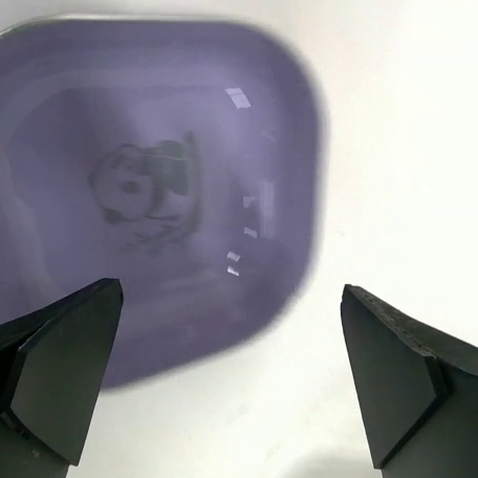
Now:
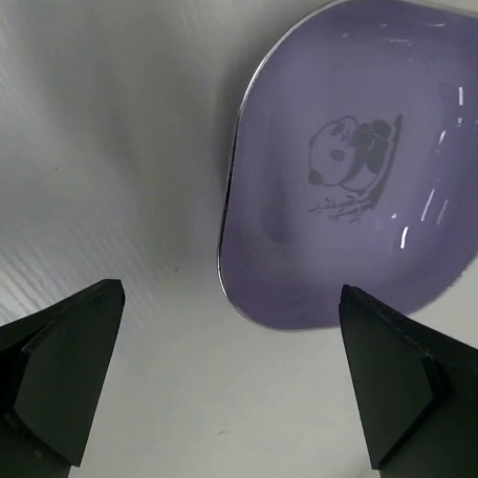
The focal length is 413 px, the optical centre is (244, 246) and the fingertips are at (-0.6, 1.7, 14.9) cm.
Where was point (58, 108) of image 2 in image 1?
out of view
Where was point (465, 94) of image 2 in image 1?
[249, 97]
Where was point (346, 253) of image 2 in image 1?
[182, 284]
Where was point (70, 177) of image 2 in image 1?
out of view
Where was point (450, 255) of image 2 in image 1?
[288, 265]
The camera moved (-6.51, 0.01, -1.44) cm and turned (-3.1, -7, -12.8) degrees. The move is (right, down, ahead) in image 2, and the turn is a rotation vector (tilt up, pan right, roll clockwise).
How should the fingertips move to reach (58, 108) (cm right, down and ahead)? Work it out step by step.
Same point in image 1: out of view, so can't triangulate
Estimated depth ~ 15.3 cm
Right of the camera = (x - centre x) * depth / focal length = (58 - 244) * 15.3 / 413 = -6.9 cm
Down from the camera = (y - centre y) * depth / focal length = (108 - 246) * 15.3 / 413 = -5.1 cm
Offset = (right, down, depth) - fingertips = (-6.9, -5.1, 15.3) - (-0.6, 1.7, 14.9) = (-6.3, -6.8, 0.4) cm
Between the fingers? no
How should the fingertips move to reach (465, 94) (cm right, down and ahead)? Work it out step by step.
Same point in image 1: (249, 97)
Lens distortion: small
Corrected for the turn = (249, 97) rotated by (3.1, 7, 12.8) degrees = (337, 80)
Shift in x = 337 - 465 = -128 px
Pixels from centre = 337 - 244 = 93 px
Depth = (focal length * move right - pixels from centre * move ahead) / shift = (413 * (-6.51) - 93 * (-1.44)) / (-128) = (-2688.63 - (-133.92)) / (-128) = -2554.71 / (-128) = 20.0 cm
Right of the camera ~ 10.9 cm
Down from the camera ~ -7.4 cm
Offset = (right, down, depth) - fingertips = (10.9, -7.4, 20.0) - (-0.6, 1.7, 14.9) = (11.5, -9.1, 5.1) cm
Between the fingers? no
